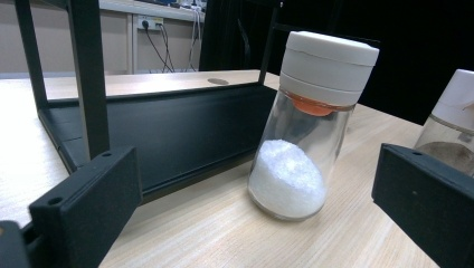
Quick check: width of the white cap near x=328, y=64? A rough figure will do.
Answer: Probably around 4 centimetres.
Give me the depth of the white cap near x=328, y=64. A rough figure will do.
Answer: About 17 centimetres.
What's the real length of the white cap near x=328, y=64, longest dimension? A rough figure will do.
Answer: I'd put the white cap near x=328, y=64 at 6 centimetres.
